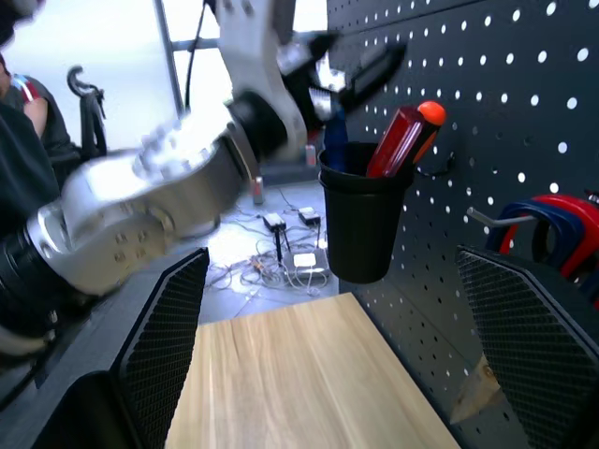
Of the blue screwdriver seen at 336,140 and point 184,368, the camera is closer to point 184,368.
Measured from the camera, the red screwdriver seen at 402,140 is 26.1 cm away.
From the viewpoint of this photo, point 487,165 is 25.4 cm away.
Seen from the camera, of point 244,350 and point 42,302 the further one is point 244,350.
